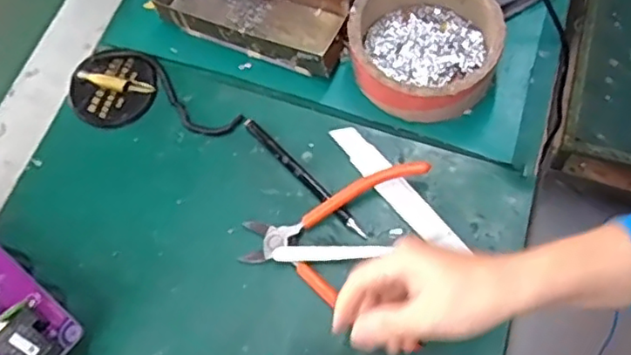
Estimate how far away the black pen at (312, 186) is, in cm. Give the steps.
Opposite edges: (245, 120), (366, 238)
Real size parallel to the image plane ≈ 13.4 cm
Size in the image = √((366 - 245)² + (238 - 120)²) = 169 px
Focal length ≈ 610 px
Distance from the camera = focal length · real size / size in the image = 610 · 13.4 / 169 = 48.4 cm
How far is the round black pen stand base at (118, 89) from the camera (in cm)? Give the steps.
Opposite edges: (68, 89), (157, 89)
Real size parallel to the image plane ≈ 7.4 cm
Size in the image = 157 - 68 = 89 px
Distance from the camera = focal length · real size / size in the image = 610 · 7.4 / 89 = 50.7 cm
